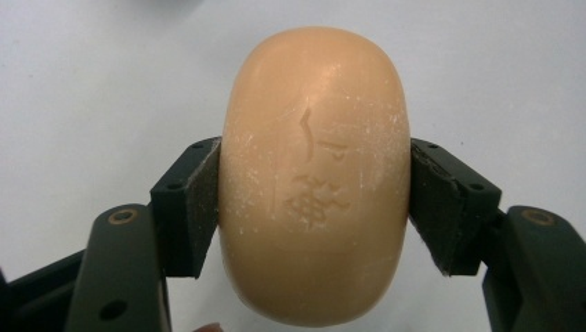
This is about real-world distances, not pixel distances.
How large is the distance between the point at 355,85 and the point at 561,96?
184mm

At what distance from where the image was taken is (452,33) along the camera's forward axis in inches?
7.23

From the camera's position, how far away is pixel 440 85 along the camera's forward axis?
18.0cm

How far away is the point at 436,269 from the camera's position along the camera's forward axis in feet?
0.550

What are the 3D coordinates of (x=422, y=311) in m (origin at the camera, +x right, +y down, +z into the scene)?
(0.071, 0.080, 0.165)

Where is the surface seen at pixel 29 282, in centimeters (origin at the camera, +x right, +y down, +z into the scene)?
(-5.5, 2.4, 6.2)

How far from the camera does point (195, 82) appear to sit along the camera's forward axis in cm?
17.1

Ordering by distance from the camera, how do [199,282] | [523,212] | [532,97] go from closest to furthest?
[523,212] < [199,282] < [532,97]

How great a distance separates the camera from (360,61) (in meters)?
0.081

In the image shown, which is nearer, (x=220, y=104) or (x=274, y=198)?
(x=274, y=198)

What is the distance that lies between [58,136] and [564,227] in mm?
215

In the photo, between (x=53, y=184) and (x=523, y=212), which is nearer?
(x=523, y=212)

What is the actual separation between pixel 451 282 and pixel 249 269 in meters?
0.138

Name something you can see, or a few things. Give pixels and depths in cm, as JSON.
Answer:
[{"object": "peach soap bar", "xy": [314, 180], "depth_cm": 7.4}]

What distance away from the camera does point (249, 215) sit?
0.077 metres

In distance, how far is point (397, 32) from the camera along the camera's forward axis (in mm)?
182

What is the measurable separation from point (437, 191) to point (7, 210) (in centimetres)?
20.6

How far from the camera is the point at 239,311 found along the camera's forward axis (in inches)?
6.26
